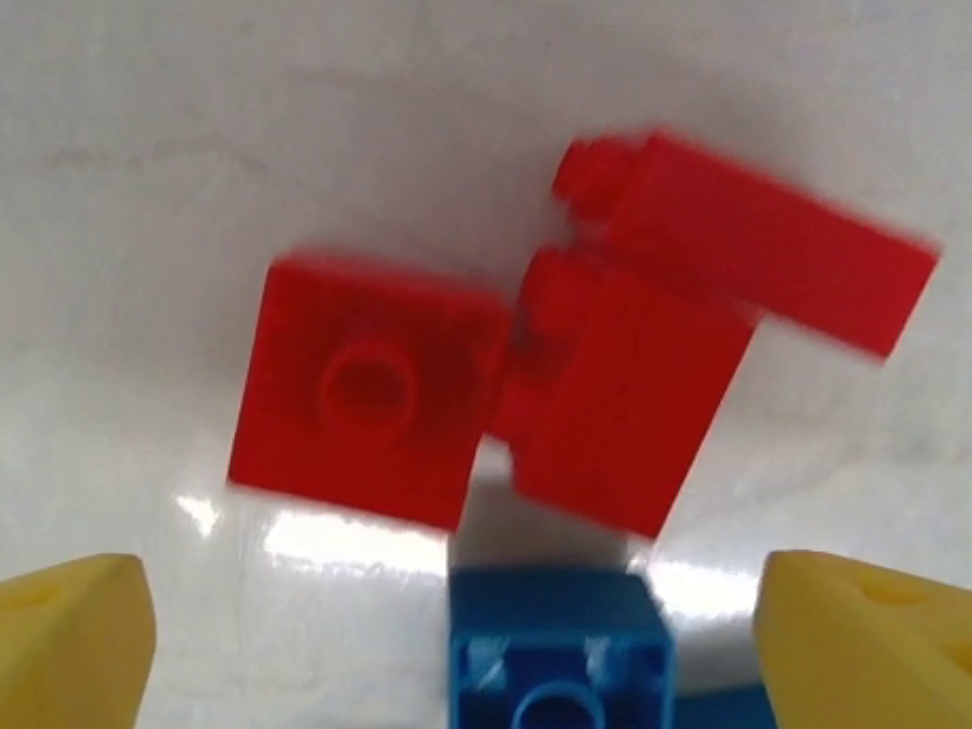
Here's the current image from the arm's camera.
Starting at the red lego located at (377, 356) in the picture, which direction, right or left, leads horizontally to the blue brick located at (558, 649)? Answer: right
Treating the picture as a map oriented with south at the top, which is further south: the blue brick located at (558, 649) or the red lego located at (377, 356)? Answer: the red lego
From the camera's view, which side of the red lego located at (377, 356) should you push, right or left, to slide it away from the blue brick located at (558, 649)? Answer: right
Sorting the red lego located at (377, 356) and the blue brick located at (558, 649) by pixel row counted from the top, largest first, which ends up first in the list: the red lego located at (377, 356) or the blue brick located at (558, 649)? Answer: the blue brick
